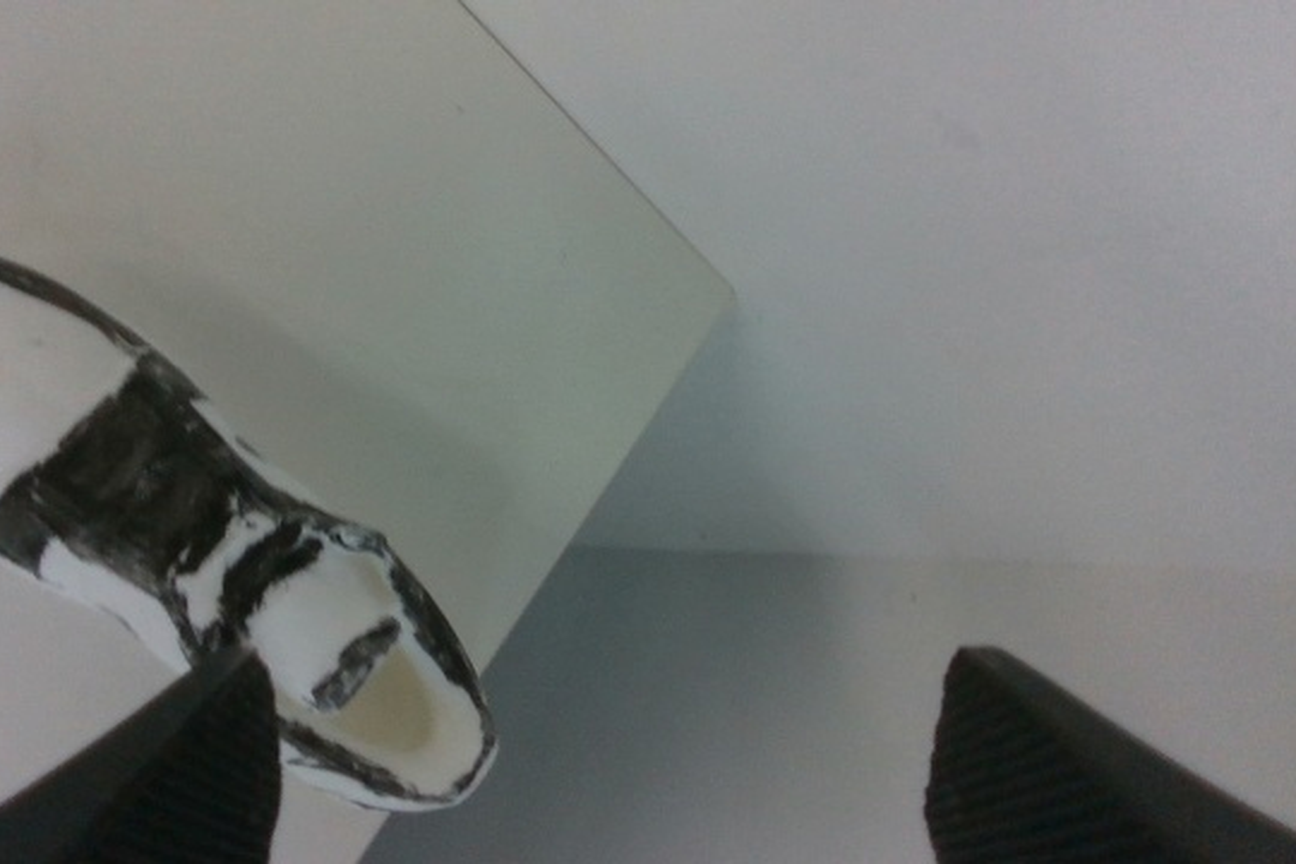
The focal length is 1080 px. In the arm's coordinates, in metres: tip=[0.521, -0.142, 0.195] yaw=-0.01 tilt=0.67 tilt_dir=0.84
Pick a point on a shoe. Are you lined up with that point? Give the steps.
Shoe: pixel (174, 519)
Going straight down, the gripper lands at: (327, 650)
Offset right in the picture: about -0.029 m
Offset up in the picture: about 0.026 m
Picture right, in the arm's axes = (cos(yaw), sin(yaw)) = (cos(-0.01), sin(-0.01)) = (1.000, -0.010)
Picture up, in the arm's axes = (-sin(yaw), cos(yaw)) = (0.010, 1.000)
Move = offset right * picture right + offset up * picture up = -0.029 * (1.000, -0.010) + 0.026 * (0.010, 1.000) = (-0.029, 0.026) m
New position = tip + move = (0.521, -0.142) + (-0.029, 0.026) = (0.492, -0.116) m
Distance to move = sqrt((-0.029)^2 + 0.026^2) = 0.039 m
Lined up (within 0.02 m)? 0.039 >= 0.02, so no
